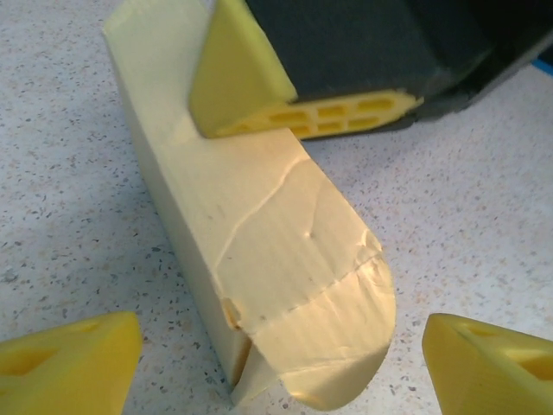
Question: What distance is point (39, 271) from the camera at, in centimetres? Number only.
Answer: 17.7

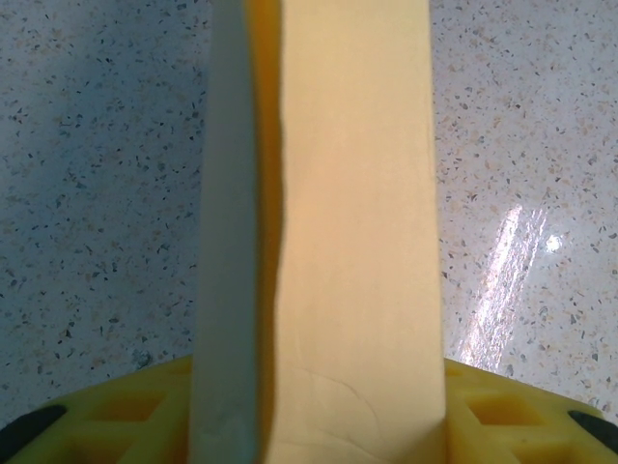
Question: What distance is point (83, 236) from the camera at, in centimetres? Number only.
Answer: 16.1

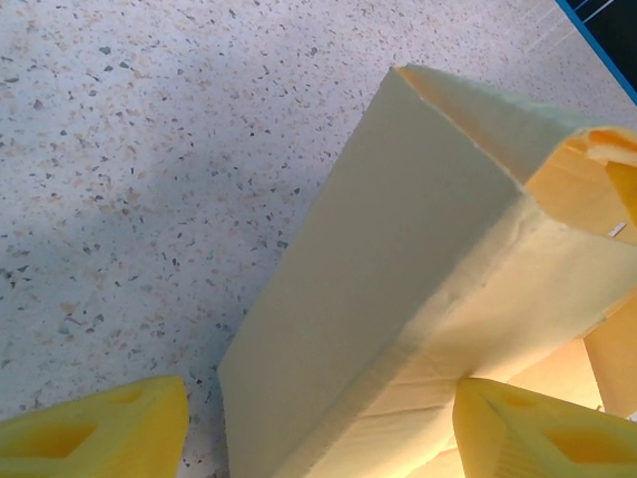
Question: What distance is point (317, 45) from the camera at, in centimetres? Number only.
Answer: 24.2

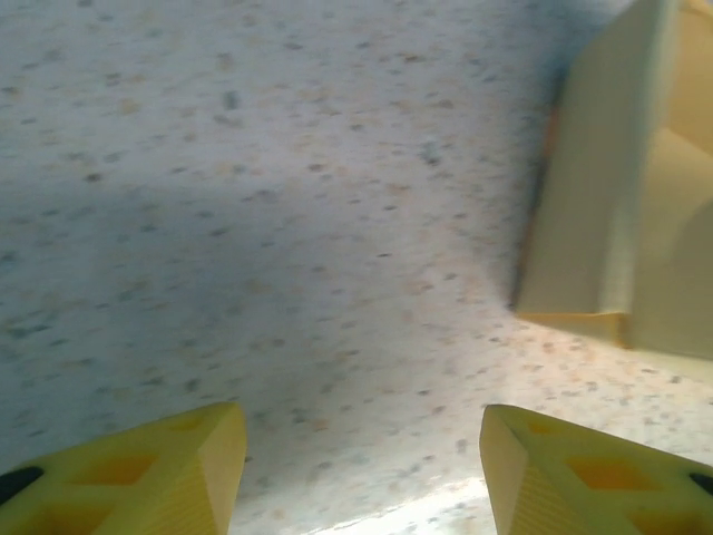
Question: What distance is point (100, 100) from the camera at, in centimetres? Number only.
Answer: 10.9

